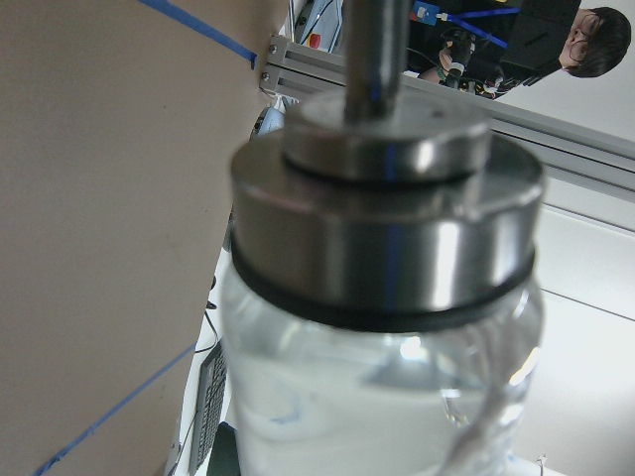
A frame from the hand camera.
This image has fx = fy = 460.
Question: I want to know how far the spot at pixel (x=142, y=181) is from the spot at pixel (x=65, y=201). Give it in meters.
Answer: 0.087 m

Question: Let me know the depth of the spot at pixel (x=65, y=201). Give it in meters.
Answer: 0.314 m

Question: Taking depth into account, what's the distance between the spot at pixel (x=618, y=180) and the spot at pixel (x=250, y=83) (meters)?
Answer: 0.429 m

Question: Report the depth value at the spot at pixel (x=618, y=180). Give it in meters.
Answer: 0.502 m

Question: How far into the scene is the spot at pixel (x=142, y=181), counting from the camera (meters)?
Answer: 0.395 m

